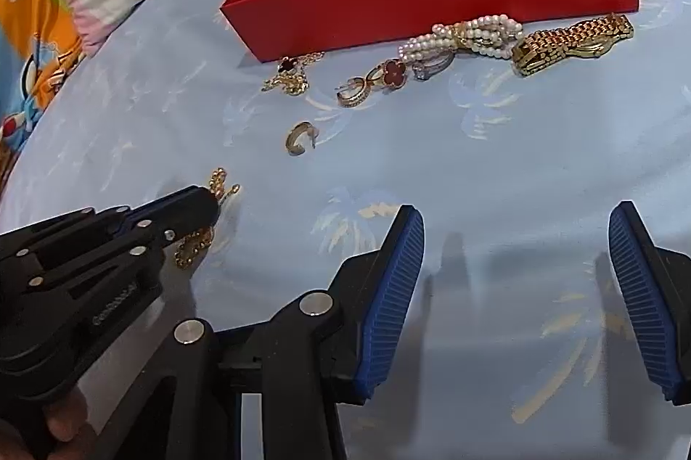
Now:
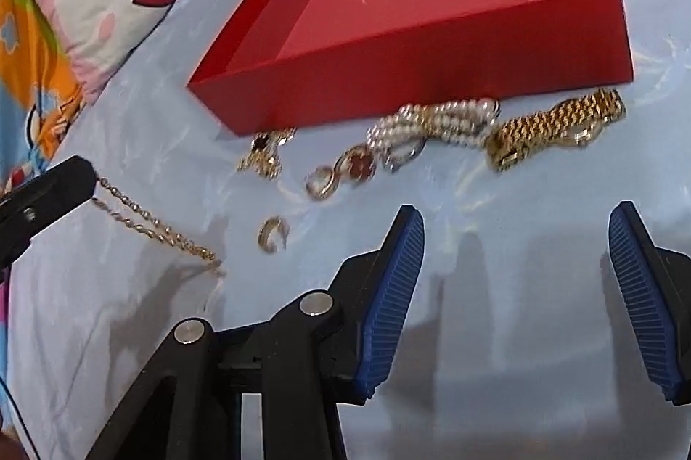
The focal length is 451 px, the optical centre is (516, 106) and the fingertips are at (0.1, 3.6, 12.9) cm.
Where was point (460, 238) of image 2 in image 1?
[490, 128]
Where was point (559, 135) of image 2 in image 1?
[577, 46]
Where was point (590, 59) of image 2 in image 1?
out of view
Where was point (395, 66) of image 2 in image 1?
out of view
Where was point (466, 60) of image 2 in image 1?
out of view
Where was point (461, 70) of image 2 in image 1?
out of view
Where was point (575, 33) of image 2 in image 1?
out of view
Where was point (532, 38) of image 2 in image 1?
out of view
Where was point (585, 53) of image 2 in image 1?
out of view
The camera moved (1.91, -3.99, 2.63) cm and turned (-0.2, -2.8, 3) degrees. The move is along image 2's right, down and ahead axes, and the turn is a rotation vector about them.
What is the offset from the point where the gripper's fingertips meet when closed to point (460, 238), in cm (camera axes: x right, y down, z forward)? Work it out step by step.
Match in image 1: (490, 128)
Lens distortion: small
Without the rotation = (490, 128) rotated by (0.2, 2.8, -3) degrees = (513, 127)
Parallax in y = 127 - 238 = -111 px
Pixels from centre = 127 - 106 = 21 px
Depth = (focal length * move down - pixels from centre * move ahead) / parallax = (451 * (-3.99) - 21 * 2.63) / (-111) = (-1799.49 - 55.23) / (-111) = -1854.72 / (-111) = 16.7 cm
Right of the camera ~ -2.1 cm
Down from the camera ~ 5.1 cm
Offset = (right, down, depth) - fingertips = (-2.1, 5.1, 16.7) - (0.1, 3.6, 12.9) = (-2.2, 1.5, 3.8) cm
Would closing now pinch that exact spot? no
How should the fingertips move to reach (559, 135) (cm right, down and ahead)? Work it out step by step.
Match in image 1: (577, 46)
Lens distortion: small
Without the rotation = (577, 46) rotated by (0.2, 2.8, -3) degrees = (596, 40)
Parallax in y = 40 - 135 = -95 px
Pixels from centre = 40 - 106 = -66 px
Depth = (focal length * move down - pixels from centre * move ahead) / parallax = (451 * (-3.99) - (-66) * 2.63) / (-95) = (-1799.49 - (-173.58)) / (-95) = -1625.91 / (-95) = 17.1 cm
Right of the camera = (x - centre x) * depth / focal length = (559 - 516) * 17.1 / 451 = 1.6 cm
Down from the camera = (y - centre y) * depth / focal length = (135 - 106) * 17.1 / 451 = 1.1 cm
Offset = (right, down, depth) - fingertips = (1.6, 1.1, 17.1) - (0.1, 3.6, 12.9) = (1.5, -2.5, 4.2) cm
Would closing now pinch that exact spot? no
